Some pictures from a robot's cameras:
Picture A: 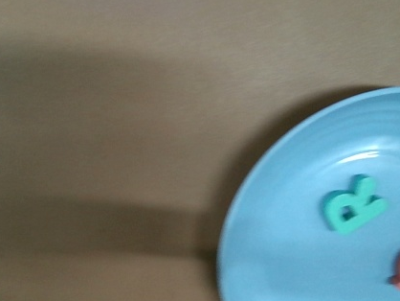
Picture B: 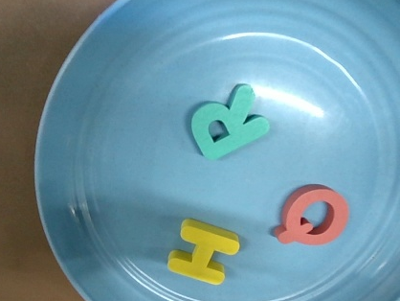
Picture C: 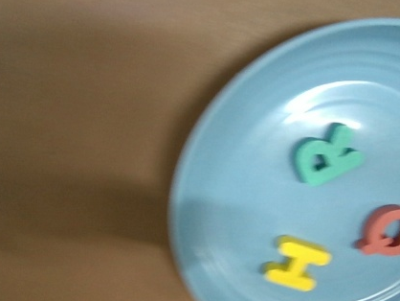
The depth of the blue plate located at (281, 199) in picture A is 223 mm.
